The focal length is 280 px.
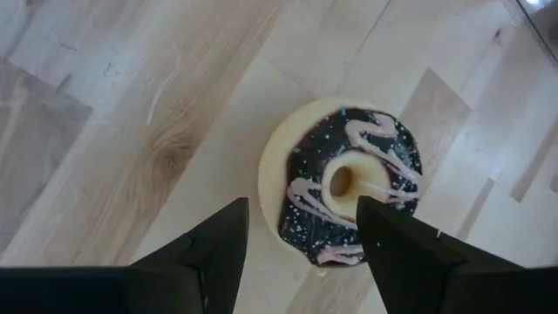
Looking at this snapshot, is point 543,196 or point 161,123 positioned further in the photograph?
point 543,196

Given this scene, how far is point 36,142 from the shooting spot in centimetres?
10.9

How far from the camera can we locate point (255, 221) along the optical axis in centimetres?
14.4

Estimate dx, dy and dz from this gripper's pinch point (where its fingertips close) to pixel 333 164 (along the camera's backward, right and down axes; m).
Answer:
(-0.011, 0.012, -0.017)

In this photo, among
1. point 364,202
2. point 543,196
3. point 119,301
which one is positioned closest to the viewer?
point 119,301

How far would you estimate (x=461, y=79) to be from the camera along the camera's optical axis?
175 millimetres

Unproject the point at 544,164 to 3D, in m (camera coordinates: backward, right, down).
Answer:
(-0.215, 0.203, 0.003)

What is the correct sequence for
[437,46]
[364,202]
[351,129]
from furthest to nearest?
[437,46] > [351,129] > [364,202]

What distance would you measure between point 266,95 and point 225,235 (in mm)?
81

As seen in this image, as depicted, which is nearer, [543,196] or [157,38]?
[157,38]

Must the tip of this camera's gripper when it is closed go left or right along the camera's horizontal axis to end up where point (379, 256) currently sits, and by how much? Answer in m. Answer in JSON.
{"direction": "right", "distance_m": 0.021}

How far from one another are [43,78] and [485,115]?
0.790 ft

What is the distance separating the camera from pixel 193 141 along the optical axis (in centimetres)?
12.8

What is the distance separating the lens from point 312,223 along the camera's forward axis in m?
0.122

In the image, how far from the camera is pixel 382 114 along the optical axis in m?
0.126

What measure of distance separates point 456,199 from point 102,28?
0.720 feet

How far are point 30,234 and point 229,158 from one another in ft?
0.280

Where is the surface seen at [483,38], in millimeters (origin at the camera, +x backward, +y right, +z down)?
(-176, 128, -76)

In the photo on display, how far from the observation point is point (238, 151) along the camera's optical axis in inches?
5.34

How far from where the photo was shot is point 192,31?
0.398 ft

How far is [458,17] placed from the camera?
0.167m

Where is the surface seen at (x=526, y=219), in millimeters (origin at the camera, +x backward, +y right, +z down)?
(-218, 191, 46)

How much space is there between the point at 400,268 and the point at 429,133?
0.401 feet

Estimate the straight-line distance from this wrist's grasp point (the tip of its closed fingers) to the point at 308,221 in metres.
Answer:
0.013

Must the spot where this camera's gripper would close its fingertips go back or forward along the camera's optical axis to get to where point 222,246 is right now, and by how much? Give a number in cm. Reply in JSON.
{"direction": "back", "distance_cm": 3.9}

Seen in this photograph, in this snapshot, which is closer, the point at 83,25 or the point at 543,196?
the point at 83,25
